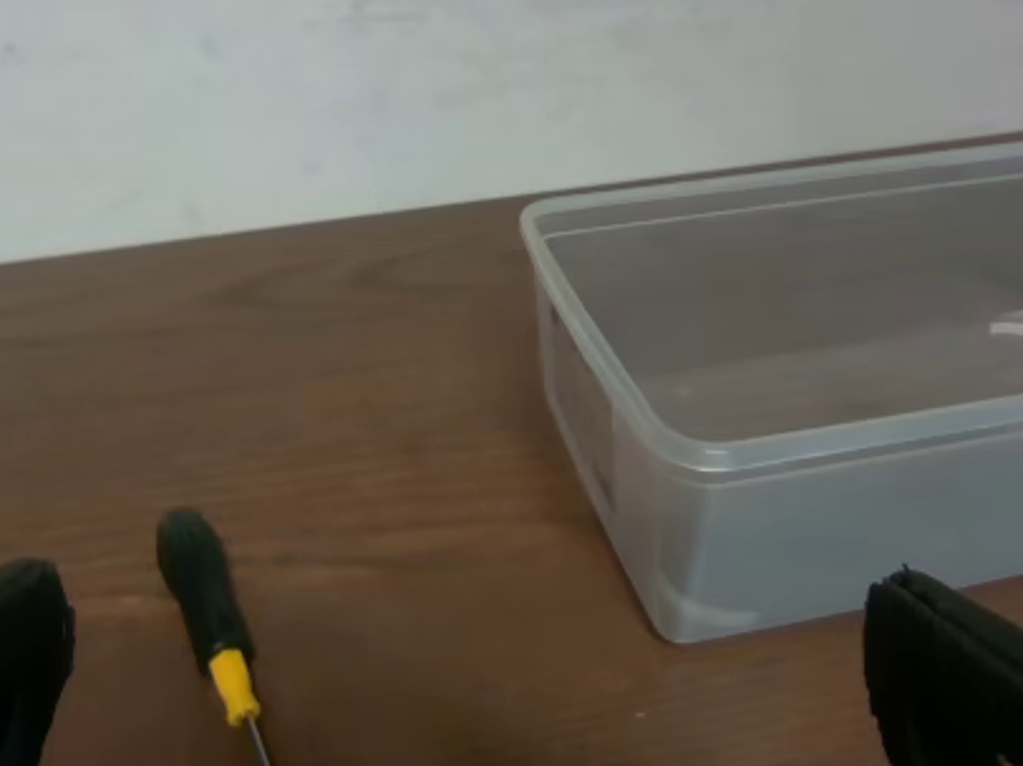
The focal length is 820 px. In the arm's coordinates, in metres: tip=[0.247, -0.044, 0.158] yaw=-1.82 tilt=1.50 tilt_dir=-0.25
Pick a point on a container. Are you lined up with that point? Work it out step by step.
Container: at (908, 359)
Spot straight below the gripper: below the image
Gap right in the image ≈ 0.220 m
Gap up in the image ≈ 0.287 m
Image right, in the arm's axes = (cos(yaw), sin(yaw)) = (cos(-1.82), sin(-1.82)) = (-0.247, -0.969)
Image up, in the arm's axes = (-sin(yaw), cos(yaw)) = (0.969, -0.247)
Move = gap right · image right + gap up · image up = 0.220 · (-0.247, -0.969) + 0.287 · (0.969, -0.247) = (0.224, -0.284) m
Target = tip + move = (0.247, -0.044) + (0.224, -0.284) = (0.471, -0.328) m
Distance to move = √(0.224² + (-0.284)²) = 0.362 m
Lined up (within 0.02 m)? 0.362 ≥ 0.02, so no
